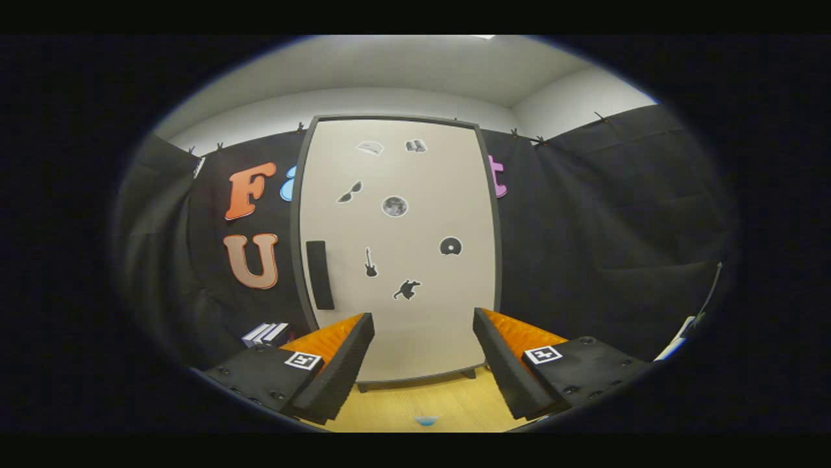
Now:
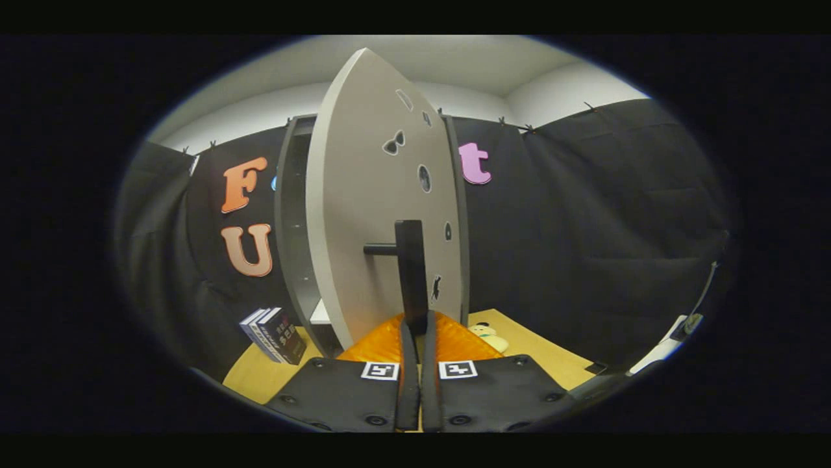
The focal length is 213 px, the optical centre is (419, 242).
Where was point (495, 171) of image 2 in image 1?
[509, 184]
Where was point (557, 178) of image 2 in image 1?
[570, 190]
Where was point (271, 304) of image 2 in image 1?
[277, 319]
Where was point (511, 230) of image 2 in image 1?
[527, 243]
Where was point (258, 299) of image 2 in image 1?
[262, 313]
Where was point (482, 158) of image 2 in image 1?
[498, 170]
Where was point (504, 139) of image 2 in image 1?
[517, 151]
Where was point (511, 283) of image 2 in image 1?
[526, 296]
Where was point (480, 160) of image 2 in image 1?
[496, 172]
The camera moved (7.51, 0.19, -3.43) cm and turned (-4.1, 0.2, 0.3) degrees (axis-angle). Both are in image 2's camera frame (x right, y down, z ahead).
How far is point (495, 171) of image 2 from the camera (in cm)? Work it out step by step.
In image 1: (509, 184)
Lens distortion: too large to triangulate
Depth by eye ≈ 106.2 cm
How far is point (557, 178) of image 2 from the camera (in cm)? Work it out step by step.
In image 1: (570, 190)
Lens distortion: too large to triangulate
Depth by eye ≈ 96.4 cm
